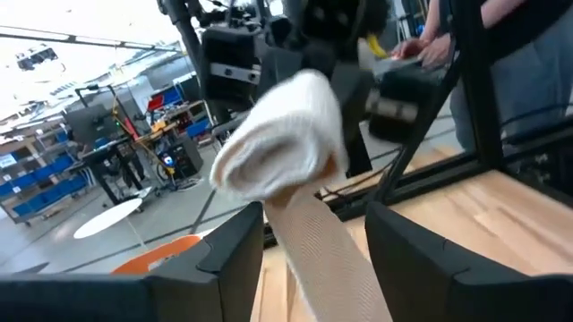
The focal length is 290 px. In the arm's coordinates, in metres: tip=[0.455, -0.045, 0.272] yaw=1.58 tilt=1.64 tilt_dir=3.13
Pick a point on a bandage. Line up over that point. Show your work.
Bandage: pixel (278, 147)
Where the gripper would land: below the picture
Gap right in the picture ≈ -0.005 m
Gap up in the picture ≈ 0.009 m
Picture right, in the arm's axes = (cos(yaw), sin(yaw)) = (cos(1.58), sin(1.58)) = (-0.009, 1.000)
Picture up, in the arm's axes = (-sin(yaw), cos(yaw)) = (-1.000, -0.009)
Move = gap right × picture right + gap up × picture up = -0.005 × (-0.009, 1.000) + 0.009 × (-1.000, -0.009) = (-0.009, -0.005) m
New position = tip + move = (0.455, -0.045) + (-0.009, -0.005) = (0.446, -0.050) m
Distance to move = √((-0.009)² + (-0.005)²) = 0.010 m
Lined up before moving (within 0.02 m)? 0.010 < 0.02, so yes
